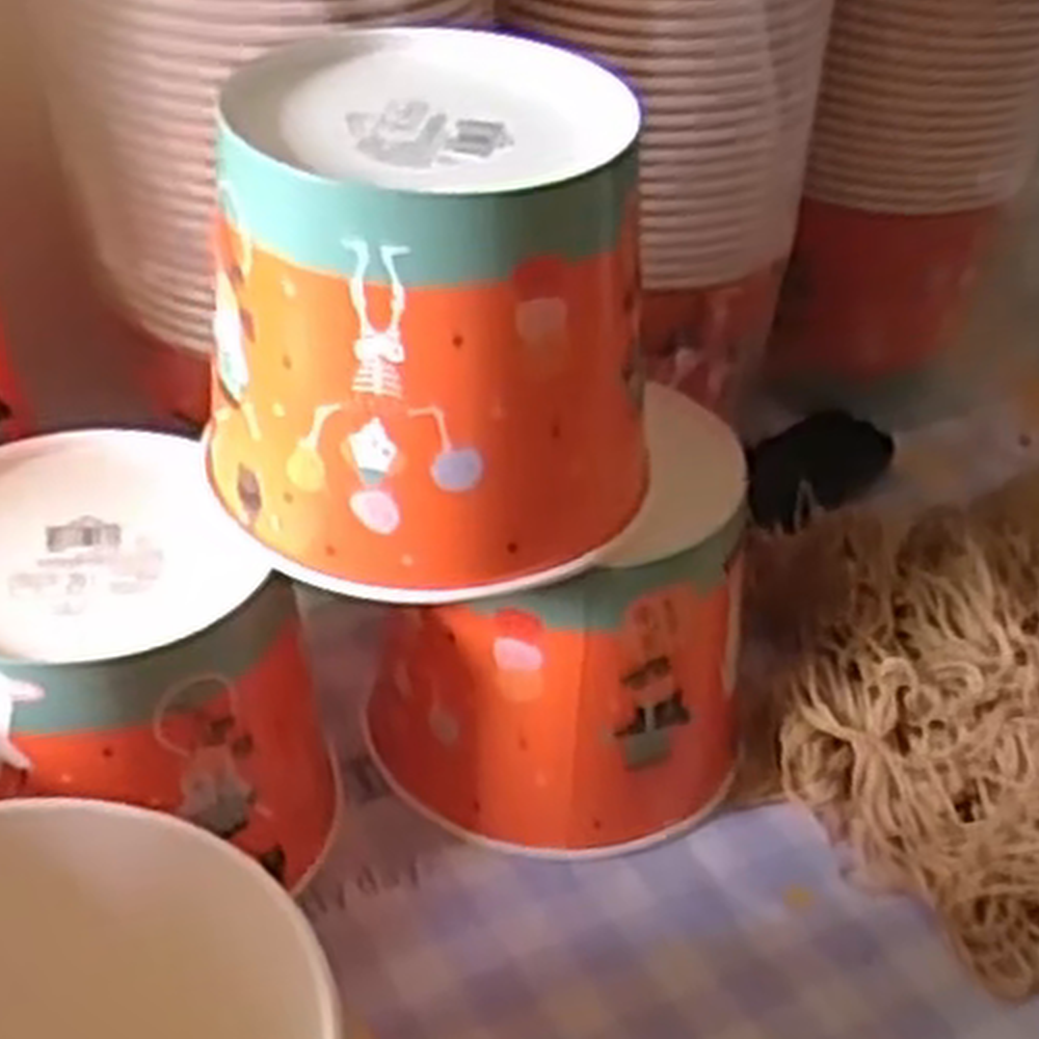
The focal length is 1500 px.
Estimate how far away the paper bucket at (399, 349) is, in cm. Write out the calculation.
Edge pixels: (425, 24), (425, 600)
Physical size ≈ 19.3 cm
Apparent size = 600 - 24 = 576 px
Depth = focal length · physical size / apparent size = 1500 · 19.3 / 576 = 50.3 cm
